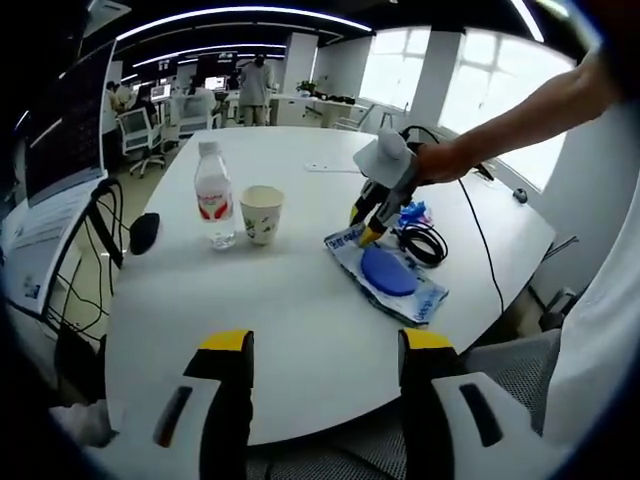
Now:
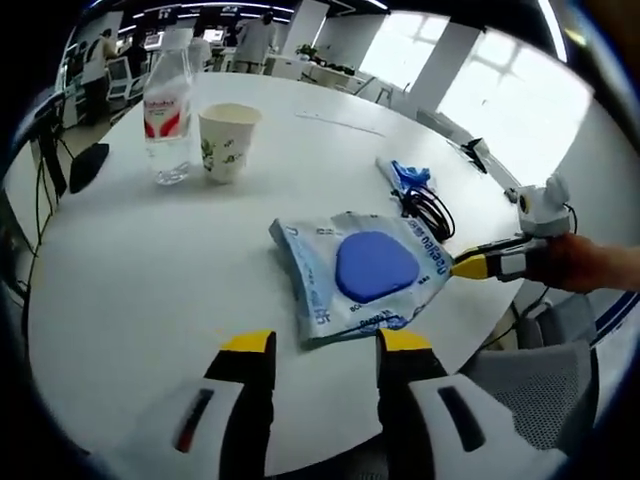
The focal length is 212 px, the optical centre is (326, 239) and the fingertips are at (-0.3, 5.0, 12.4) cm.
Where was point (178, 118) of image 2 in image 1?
[226, 206]
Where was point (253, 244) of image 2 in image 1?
[293, 288]
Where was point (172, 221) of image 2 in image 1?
[231, 276]
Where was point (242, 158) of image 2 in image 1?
[275, 226]
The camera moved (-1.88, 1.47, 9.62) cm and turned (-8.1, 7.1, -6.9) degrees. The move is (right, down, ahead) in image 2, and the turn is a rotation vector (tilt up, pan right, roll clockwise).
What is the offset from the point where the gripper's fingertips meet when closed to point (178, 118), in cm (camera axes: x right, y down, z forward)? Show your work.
In image 1: (226, 206)
Lens distortion: too large to triangulate
Depth by eye ≈ 14.0 cm
Right of the camera ≈ -14.2 cm
Down from the camera ≈ -11.6 cm
Offset = (right, down, depth) - fingertips = (-14.2, -11.6, 14.0) - (-0.3, 5.0, 12.4) = (-13.9, -16.6, 1.6) cm
Between the fingers? no
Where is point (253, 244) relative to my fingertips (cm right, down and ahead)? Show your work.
In image 1: (293, 288)
Lens distortion: small
Corrected for the turn = (293, 288) rotated by (8.1, -7.1, 6.9) degrees = (262, 252)
Shift in x = 262 - 253 = 9 px, too small to triangulate
Depth by eye ≈ 19.1 cm
Right of the camera ≈ -6.9 cm
Down from the camera ≈ 0.5 cm
Offset = (right, down, depth) - fingertips = (-6.9, 0.5, 19.1) - (-0.3, 5.0, 12.4) = (-6.6, -4.5, 6.7) cm
Between the fingers? no
